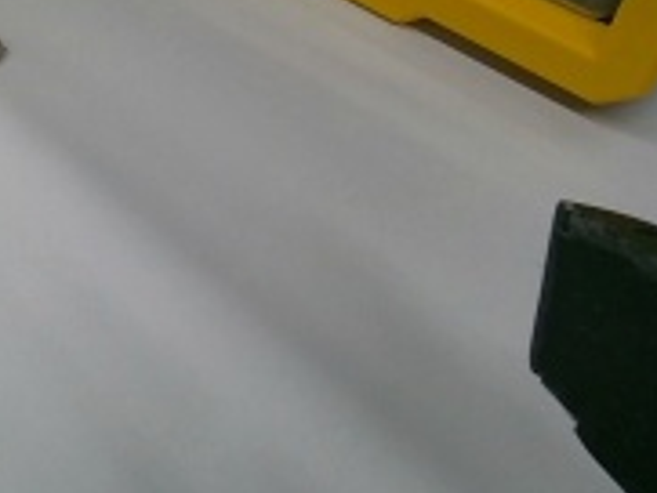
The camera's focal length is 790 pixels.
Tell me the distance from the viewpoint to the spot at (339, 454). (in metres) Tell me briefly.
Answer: The camera sees the spot at (339, 454) at a depth of 0.180 metres.
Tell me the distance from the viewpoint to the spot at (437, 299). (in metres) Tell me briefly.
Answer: The camera sees the spot at (437, 299) at a depth of 0.206 metres.
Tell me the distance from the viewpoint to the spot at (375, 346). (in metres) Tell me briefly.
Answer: The camera sees the spot at (375, 346) at a depth of 0.197 metres.
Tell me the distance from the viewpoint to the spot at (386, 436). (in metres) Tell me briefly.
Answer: The camera sees the spot at (386, 436) at a depth of 0.184 metres.
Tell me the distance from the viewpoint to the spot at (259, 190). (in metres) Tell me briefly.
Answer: The camera sees the spot at (259, 190) at a depth of 0.220 metres.
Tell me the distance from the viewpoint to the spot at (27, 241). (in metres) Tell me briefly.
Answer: The camera sees the spot at (27, 241) at a depth of 0.203 metres.
